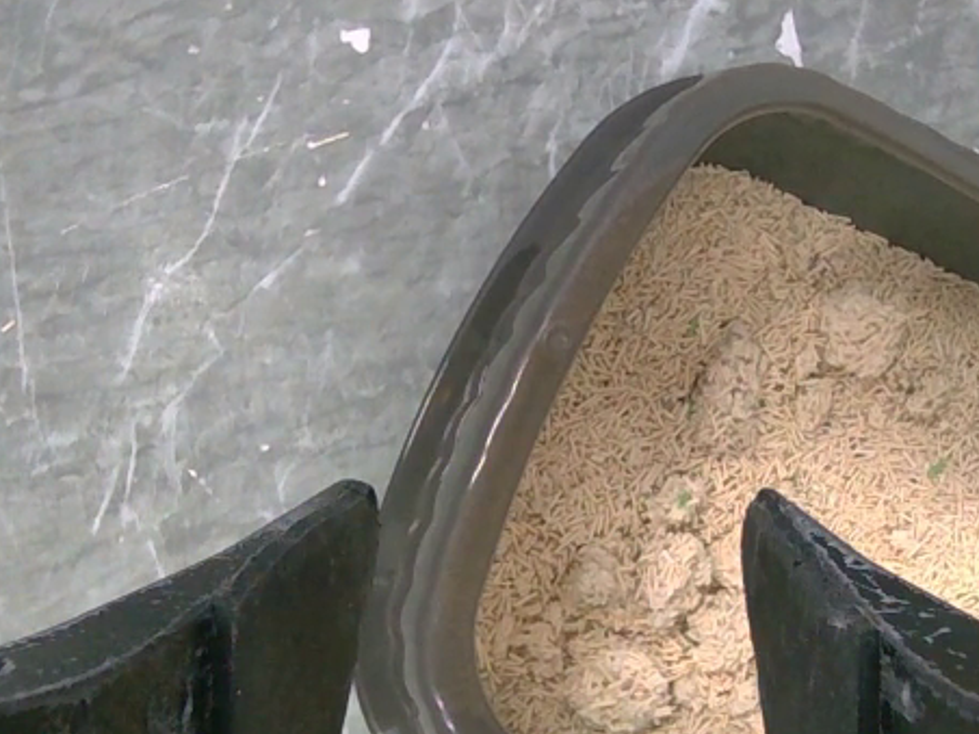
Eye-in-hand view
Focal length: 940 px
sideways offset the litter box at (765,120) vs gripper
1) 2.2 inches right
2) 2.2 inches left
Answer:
1
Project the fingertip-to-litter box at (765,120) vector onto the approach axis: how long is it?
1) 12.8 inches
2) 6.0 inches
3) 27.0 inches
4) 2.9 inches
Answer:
2
